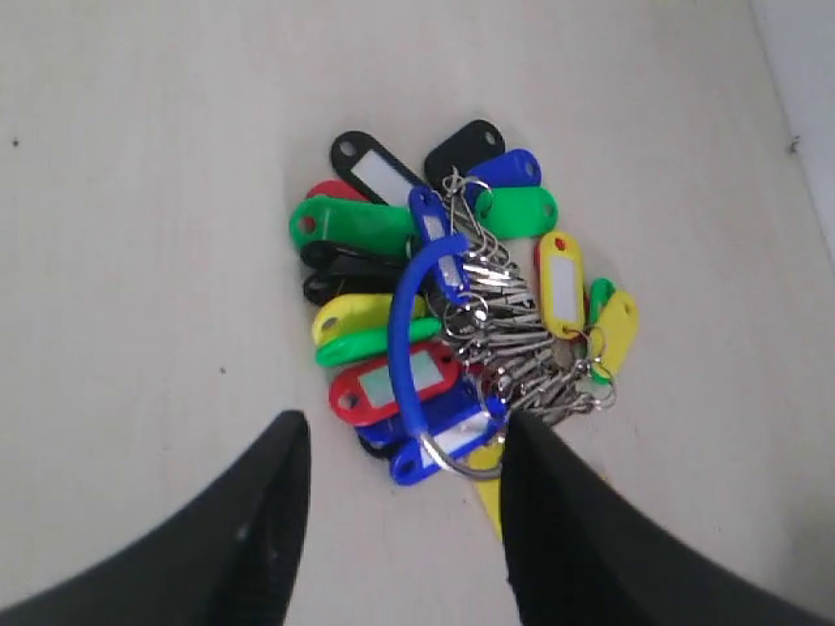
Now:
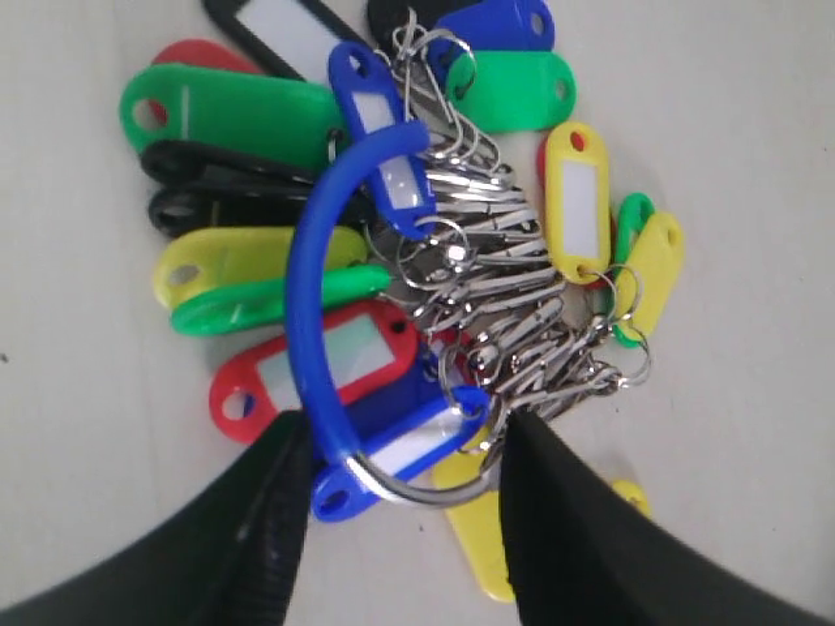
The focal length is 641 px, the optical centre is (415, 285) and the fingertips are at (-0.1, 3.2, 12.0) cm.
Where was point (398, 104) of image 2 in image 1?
[446, 223]
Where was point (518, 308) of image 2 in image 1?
[523, 353]
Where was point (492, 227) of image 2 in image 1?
[504, 302]
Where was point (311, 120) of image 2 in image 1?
[397, 229]
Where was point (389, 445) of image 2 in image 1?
[441, 435]
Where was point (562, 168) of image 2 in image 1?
[551, 262]
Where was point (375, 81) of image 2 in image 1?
[433, 208]
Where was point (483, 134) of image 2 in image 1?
[499, 243]
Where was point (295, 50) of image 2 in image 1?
[384, 189]
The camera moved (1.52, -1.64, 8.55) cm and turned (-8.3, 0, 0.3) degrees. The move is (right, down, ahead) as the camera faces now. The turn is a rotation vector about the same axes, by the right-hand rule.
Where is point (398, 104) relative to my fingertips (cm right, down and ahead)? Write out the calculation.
Same point in image 1: (446, 223)
Lens distortion: small
Corrected for the turn = (446, 223) rotated by (8.3, 0, -0.3) degrees = (446, 127)
Shift in x = 446 - 398 = 48 px
Pixels from centre = 446 - 415 = 31 px
Depth = (focal length * move right - pixels from centre * move ahead) / shift = (641 * 1.52 - 31 * 8.55) / 48 = (974.32 - 265.05) / 48 = 709.27 / 48 = 14.8 cm
Right of the camera = (x - centre x) * depth / focal length = (398 - 415) * 14.8 / 641 = -0.4 cm
Down from the camera = (y - centre y) * depth / focal length = (104 - 285) * 14.8 / 641 = -4.2 cm
Offset = (right, down, depth) - fingertips = (-0.4, -4.2, 14.8) - (-0.1, 3.2, 12.0) = (-0.3, -7.4, 2.8) cm
Between the fingers? no
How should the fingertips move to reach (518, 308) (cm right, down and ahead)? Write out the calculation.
Same point in image 1: (523, 353)
Lens distortion: small
Corrected for the turn = (523, 353) rotated by (8.3, 0, -0.3) degrees = (523, 259)
Shift in y = 259 - 308 = -49 px
Pixels from centre = 259 - 285 = -26 px
Depth = (focal length * move down - pixels from centre * move ahead) / shift = (641 * (-1.64) - (-26) * 8.55) / (-49) = (-1051.24 - (-222.3)) / (-49) = -828.94 / (-49) = 16.9 cm
Right of the camera = (x - centre x) * depth / focal length = (518 - 415) * 16.9 / 641 = 2.7 cm
Down from the camera = (y - centre y) * depth / focal length = (308 - 285) * 16.9 / 641 = 0.6 cm
Offset = (right, down, depth) - fingertips = (2.7, 0.6, 16.9) - (-0.1, 3.2, 12.0) = (2.8, -2.6, 4.9) cm
Between the fingers? no
